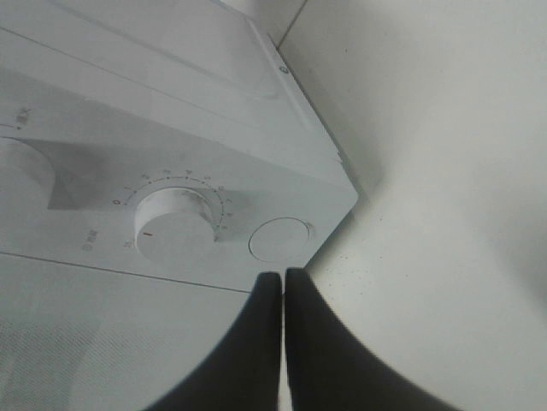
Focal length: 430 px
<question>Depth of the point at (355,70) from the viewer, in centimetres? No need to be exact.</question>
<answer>~32 centimetres</answer>
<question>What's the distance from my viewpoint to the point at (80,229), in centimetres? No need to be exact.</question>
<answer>~21 centimetres</answer>
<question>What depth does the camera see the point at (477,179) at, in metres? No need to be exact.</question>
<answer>~0.21 metres</answer>
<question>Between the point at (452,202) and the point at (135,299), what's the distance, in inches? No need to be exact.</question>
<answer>~7 inches</answer>
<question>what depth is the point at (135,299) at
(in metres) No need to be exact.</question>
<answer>~0.25 metres</answer>
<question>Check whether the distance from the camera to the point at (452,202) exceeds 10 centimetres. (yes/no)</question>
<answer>yes</answer>
